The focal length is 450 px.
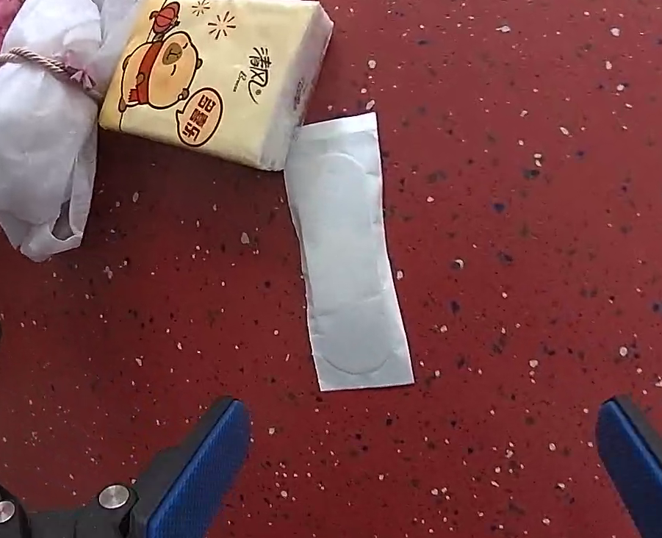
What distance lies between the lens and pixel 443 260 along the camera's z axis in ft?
0.453

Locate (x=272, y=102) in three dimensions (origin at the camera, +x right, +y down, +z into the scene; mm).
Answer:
(-18, -48, 125)

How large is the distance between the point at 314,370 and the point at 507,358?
0.065 metres

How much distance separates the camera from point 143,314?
0.173 metres

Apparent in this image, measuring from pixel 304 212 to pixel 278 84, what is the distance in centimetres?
4.2

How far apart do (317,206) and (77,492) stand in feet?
0.680

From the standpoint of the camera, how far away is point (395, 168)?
5.51 inches

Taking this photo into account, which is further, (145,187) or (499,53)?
(145,187)

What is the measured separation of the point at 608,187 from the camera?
4.76 inches

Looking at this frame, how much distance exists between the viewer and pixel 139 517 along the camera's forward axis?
7.0 centimetres

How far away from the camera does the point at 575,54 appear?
120mm

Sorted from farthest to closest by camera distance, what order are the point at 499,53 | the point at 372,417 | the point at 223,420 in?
the point at 372,417
the point at 499,53
the point at 223,420

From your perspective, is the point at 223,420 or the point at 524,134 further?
the point at 524,134

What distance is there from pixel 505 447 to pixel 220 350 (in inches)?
4.21

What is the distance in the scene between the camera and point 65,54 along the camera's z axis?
12.3 centimetres

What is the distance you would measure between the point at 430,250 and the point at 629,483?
0.295ft

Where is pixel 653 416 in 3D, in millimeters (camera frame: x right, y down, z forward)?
(108, 52, 120)

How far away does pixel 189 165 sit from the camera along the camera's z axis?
0.529 feet

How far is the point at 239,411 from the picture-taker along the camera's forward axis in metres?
0.115

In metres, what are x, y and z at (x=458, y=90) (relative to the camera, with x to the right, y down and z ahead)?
(0.039, -0.057, 0.132)

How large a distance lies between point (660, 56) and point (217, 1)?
15.1 centimetres

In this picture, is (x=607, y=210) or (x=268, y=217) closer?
(x=607, y=210)

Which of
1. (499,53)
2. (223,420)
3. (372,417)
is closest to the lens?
(223,420)
